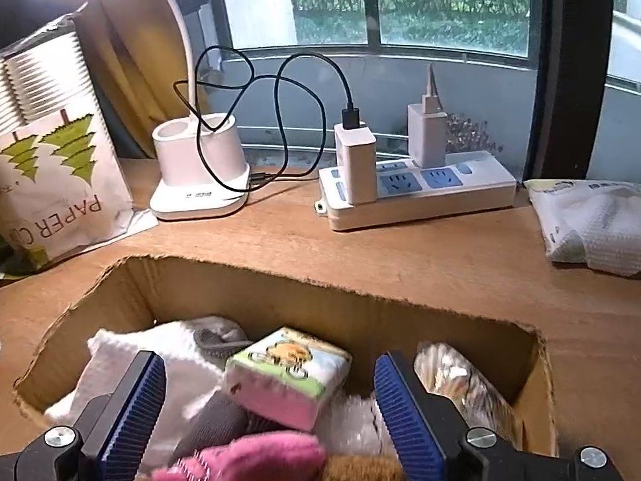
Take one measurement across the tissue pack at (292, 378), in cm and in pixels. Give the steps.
True size ≈ 5.0 cm
Edge pixels: (236, 353), (332, 396)
Apparent size = √((332 - 236)² + (396 - 353)²) = 105 px
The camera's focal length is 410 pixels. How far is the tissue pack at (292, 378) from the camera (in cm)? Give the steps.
Distance = focal length · true size / apparent size = 410 · 5.0 / 105 = 19.5 cm
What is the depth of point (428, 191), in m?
0.344
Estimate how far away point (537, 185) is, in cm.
34.0
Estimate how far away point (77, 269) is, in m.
0.371
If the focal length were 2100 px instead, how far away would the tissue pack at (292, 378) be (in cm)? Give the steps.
Distance = focal length · true size / apparent size = 2100 · 5.0 / 105 = 100.0 cm
